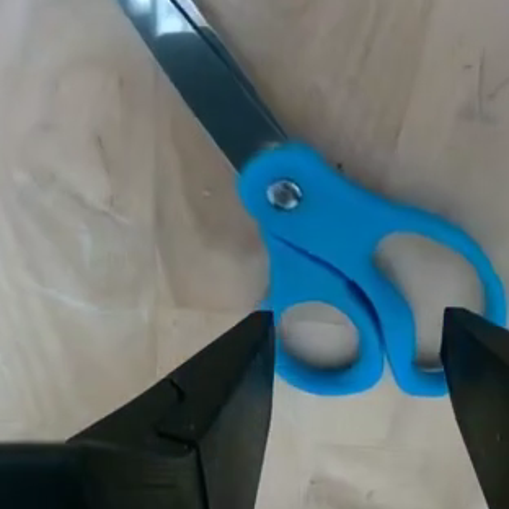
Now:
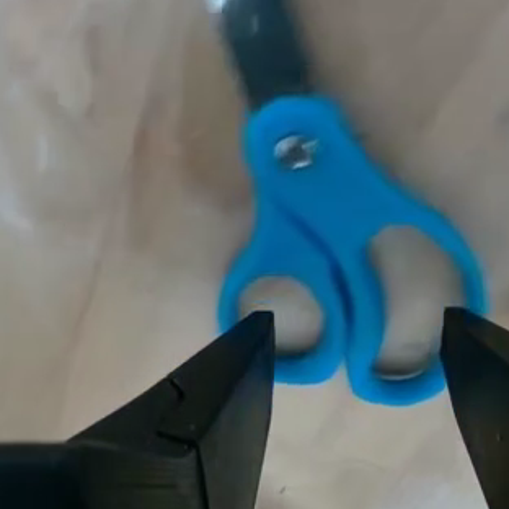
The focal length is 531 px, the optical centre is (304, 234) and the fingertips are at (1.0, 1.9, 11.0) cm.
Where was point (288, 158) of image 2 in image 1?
[280, 201]
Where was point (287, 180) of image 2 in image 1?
[285, 219]
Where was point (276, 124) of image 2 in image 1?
[261, 176]
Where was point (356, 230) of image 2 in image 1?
[357, 248]
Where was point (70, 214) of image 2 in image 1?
[119, 289]
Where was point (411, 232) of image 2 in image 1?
[411, 236]
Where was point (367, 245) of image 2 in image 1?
[373, 258]
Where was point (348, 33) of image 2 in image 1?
[301, 80]
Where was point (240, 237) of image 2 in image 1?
[264, 276]
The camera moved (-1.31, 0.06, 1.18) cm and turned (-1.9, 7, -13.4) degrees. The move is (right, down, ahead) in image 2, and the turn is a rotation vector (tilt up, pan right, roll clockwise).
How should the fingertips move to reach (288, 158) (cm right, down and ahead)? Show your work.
In image 1: (280, 201)
Lens distortion: small
Without the rotation = (280, 201) rotated by (1.9, -7, 13.4) degrees = (225, 171)
Disparity in x = 225 − 288 = -63 px
Pixels from centre = 225 − 304 = -79 px
Depth = (focal length × move right − pixels from centre × move ahead) / disparity = (531 × (-1.31) − (-79) × 1.18) / (-63) = (-695.61 − (-93.22)) / (-63) = -602.39 / (-63) = 9.6 cm
Right of the camera = (x − centre x) × depth / focal length = (288 − 304) × 9.6 / 531 = -0.3 cm
Down from the camera = (y − centre y) × depth / focal length = (158 − 234) × 9.6 / 531 = -1.4 cm
Offset = (right, down, depth) − fingertips = (-0.3, -1.4, 9.6) − (1.0, 1.9, 11.0) = (-1.3, -3.3, -1.4) cm
Is that point where the fingertips would close? no
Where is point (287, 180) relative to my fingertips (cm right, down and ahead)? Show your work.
In image 1: (285, 219)
Lens distortion: small
Without the rotation = (285, 219) rotated by (1.9, -7, 13.4) degrees = (226, 190)
Disparity in x = 226 − 287 = -61 px
Pixels from centre = 226 − 304 = -78 px
Depth = (focal length × move right − pixels from centre × move ahead) / disparity = (531 × (-1.31) − (-78) × 1.18) / (-61) = (-695.61 − (-92.04)) / (-61) = -603.57 / (-61) = 9.9 cm
Right of the camera = (x − centre x) × depth / focal length = (287 − 304) × 9.9 / 531 = -0.3 cm
Down from the camera = (y − centre y) × depth / focal length = (180 − 234) × 9.9 / 531 = -1.0 cm
Offset = (right, down, depth) − fingertips = (-0.3, -1.0, 9.9) − (1.0, 1.9, 11.0) = (-1.3, -2.9, -1.1) cm
Is that point where the fingertips would close? no
